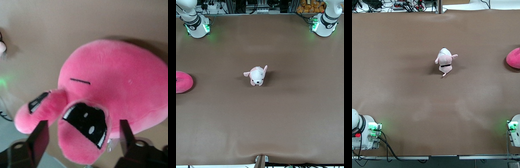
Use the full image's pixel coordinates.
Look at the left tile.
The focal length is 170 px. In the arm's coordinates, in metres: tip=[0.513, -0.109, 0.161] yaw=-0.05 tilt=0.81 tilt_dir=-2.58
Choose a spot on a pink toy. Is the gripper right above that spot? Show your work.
Pink toy: at (119, 86)
Spot straight below the gripper: (85, 124)
Gap right in the picture ≈ -0.001 m
Gap up in the picture ≈ 0.008 m
Picture right, in the arm's axes = (cos(yaw), sin(yaw)) = (cos(-0.05), sin(-0.05)) = (0.999, -0.050)
Picture up, in the arm's axes = (-sin(yaw), cos(yaw)) = (0.050, 0.999)
Move = gap right * picture right + gap up * picture up = -0.001 * (0.999, -0.050) + 0.008 * (0.050, 0.999) = (-0.001, 0.008) m
Target = tip + move = (0.513, -0.109) + (-0.001, 0.008) = (0.512, -0.101) m
Distance to move = sqrt((-0.001)^2 + 0.008^2) = 0.008 m
Lined up (within 0.02 m)? 0.008 < 0.02, so yes
